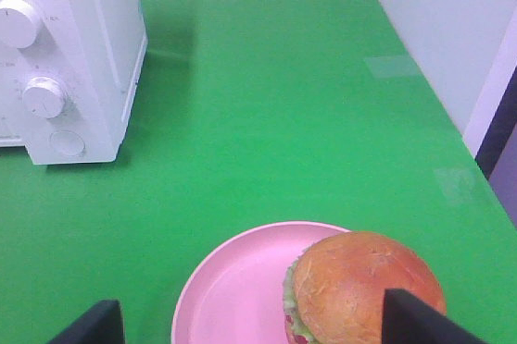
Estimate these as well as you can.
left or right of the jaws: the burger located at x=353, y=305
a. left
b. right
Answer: b. right
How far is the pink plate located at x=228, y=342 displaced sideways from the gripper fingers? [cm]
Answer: 1.1 cm left
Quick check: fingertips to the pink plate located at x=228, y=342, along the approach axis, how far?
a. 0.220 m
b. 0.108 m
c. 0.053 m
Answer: a. 0.220 m
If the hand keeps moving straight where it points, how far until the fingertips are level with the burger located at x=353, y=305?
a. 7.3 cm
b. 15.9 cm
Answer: b. 15.9 cm
